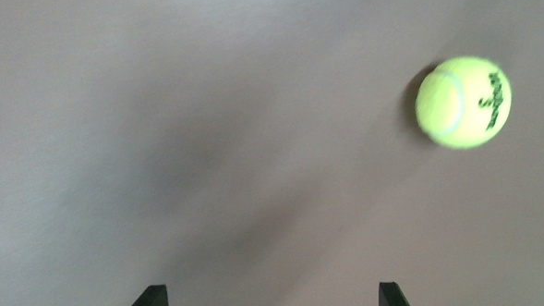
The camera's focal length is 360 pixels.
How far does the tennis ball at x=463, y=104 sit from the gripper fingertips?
0.19 m
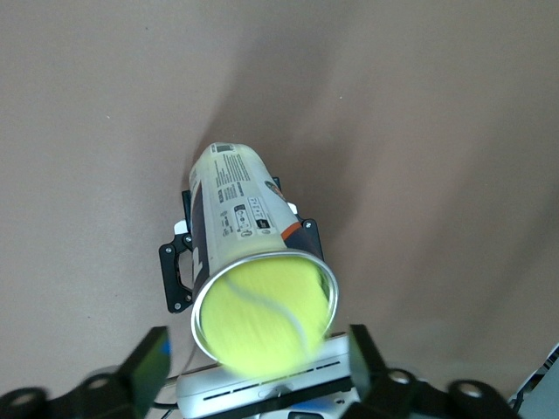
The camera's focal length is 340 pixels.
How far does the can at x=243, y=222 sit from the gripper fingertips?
0.06 m
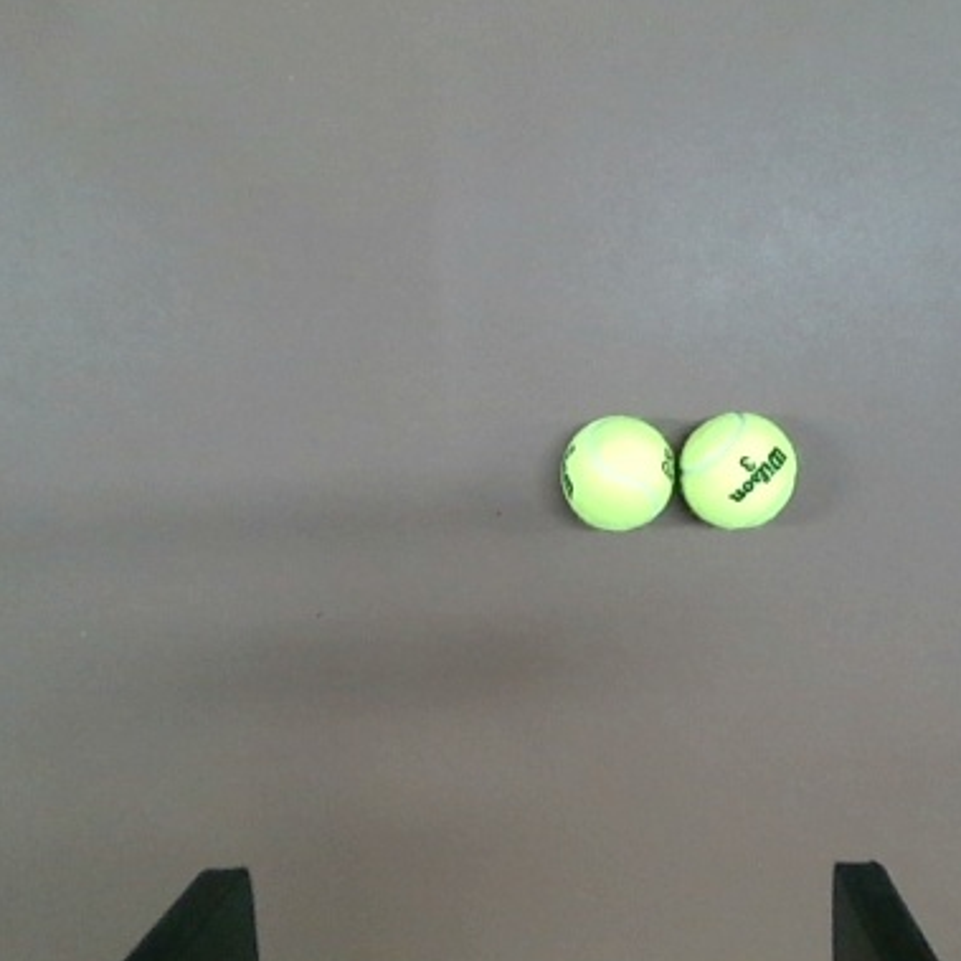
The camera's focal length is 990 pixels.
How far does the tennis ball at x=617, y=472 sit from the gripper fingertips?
0.40 m
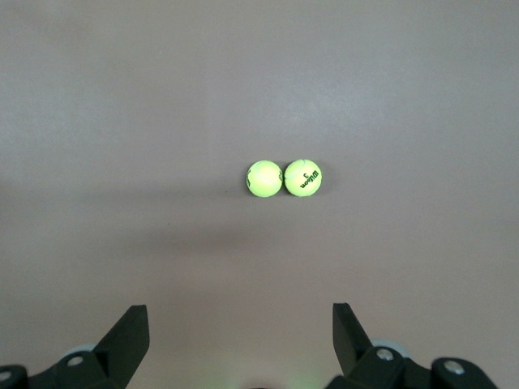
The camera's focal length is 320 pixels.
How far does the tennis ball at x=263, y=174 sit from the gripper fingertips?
0.41 m
